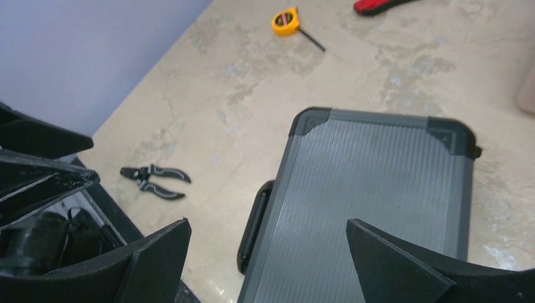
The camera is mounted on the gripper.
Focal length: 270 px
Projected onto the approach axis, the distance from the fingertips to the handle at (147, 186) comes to 26.2 cm.
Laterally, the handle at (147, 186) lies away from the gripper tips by 23.0 cm left.
